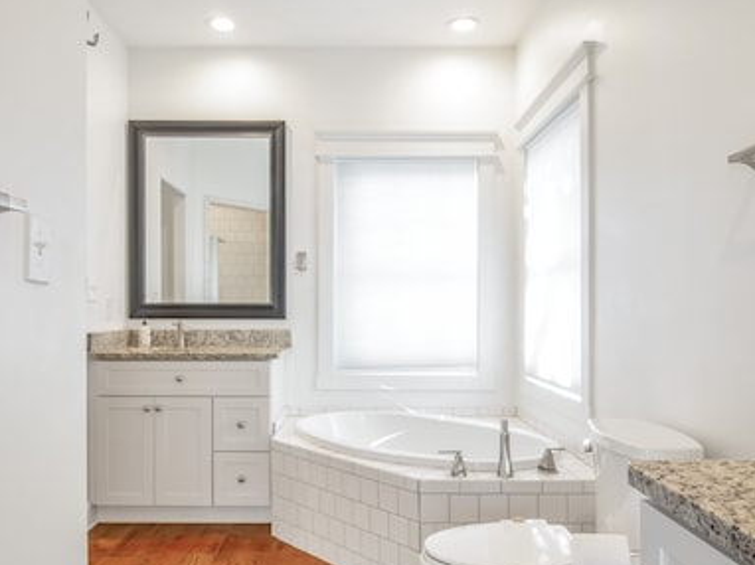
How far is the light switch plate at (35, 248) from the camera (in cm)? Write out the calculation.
Endpoints: (36, 214), (36, 283)
Physical span ≈ 12.4 cm
Span in the image = 283 - 214 = 69 px
Focal length ≈ 620 px
Depth = focal length * physical span / span in the image = 620 * 12.4 / 69 = 111.4 cm
